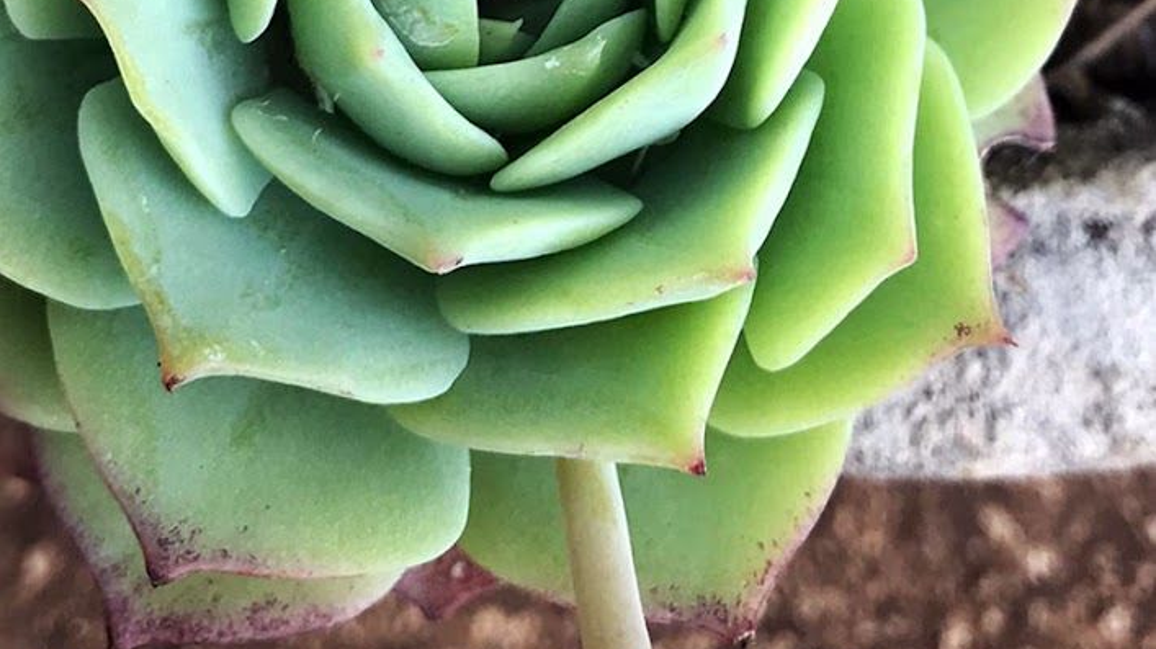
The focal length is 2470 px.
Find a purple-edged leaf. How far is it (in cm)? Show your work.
Position in the image: (252, 465)
Edge pixels: (59, 373), (455, 540)
Apparent span = √((455 − 59)² + (540 − 373)²) = 430 px
Actual span ≈ 4.6 cm
Distance = focal length × actual span / apparent span = 2470 × 4.6 / 430 = 26.4 cm
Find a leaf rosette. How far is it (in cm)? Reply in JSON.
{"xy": [412, 4], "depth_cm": 24.7}
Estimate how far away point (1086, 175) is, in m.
0.350
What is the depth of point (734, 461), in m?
0.281
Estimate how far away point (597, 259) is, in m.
0.250
